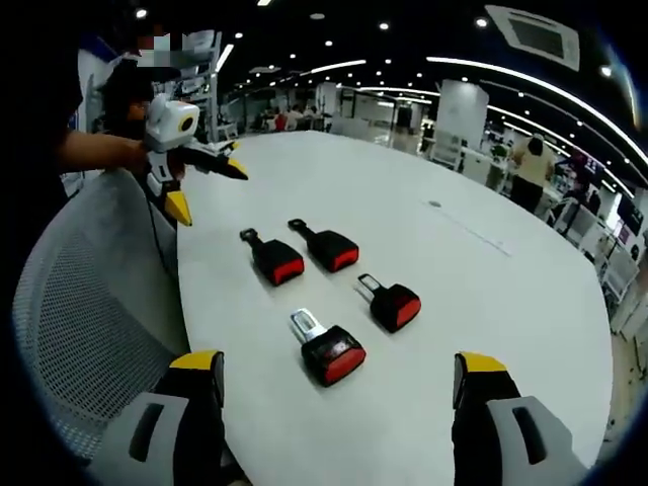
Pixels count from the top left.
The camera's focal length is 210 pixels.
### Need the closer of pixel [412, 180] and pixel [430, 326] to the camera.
pixel [430, 326]

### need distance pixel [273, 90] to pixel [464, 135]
547.3 cm

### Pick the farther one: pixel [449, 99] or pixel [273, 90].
pixel [273, 90]

